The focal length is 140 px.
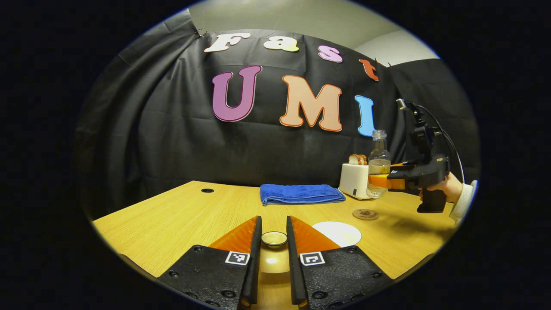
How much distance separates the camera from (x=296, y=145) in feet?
2.115

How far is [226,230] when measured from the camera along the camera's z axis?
23.0 cm

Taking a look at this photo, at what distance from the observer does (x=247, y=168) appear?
0.637 meters

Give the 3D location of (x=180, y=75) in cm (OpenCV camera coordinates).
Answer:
(-49.4, -48.9, 46.4)

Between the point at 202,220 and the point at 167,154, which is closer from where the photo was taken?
the point at 202,220

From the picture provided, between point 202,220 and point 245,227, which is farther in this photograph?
point 202,220

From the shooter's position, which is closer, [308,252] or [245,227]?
[308,252]

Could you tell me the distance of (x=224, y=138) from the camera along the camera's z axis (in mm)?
612

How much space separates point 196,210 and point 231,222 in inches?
4.17

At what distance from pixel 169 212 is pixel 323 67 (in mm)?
1054

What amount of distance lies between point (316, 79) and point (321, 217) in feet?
2.511

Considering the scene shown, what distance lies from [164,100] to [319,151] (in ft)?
2.690

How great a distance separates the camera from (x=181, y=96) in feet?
1.657

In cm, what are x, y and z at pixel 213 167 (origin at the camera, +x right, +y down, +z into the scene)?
(-29.4, 5.3, 61.8)

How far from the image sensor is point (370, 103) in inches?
26.56

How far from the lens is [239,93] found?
21.90 inches

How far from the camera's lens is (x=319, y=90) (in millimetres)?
641

